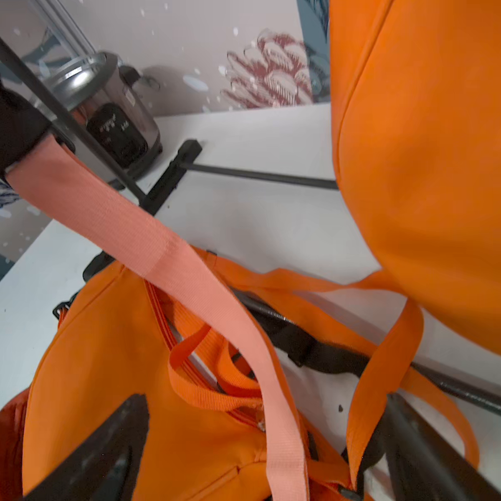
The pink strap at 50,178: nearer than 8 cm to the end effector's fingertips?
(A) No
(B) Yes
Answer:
A
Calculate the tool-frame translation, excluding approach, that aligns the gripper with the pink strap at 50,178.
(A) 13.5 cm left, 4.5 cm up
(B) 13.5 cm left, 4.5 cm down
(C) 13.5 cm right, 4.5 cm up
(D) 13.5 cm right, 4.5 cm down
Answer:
A
